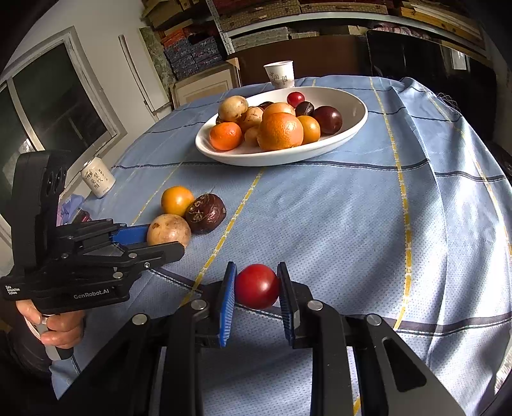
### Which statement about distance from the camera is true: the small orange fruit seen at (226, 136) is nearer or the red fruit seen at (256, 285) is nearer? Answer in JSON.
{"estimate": "the red fruit is nearer"}

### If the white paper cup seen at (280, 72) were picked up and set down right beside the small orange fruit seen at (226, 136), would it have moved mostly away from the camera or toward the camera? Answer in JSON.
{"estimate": "toward the camera"}

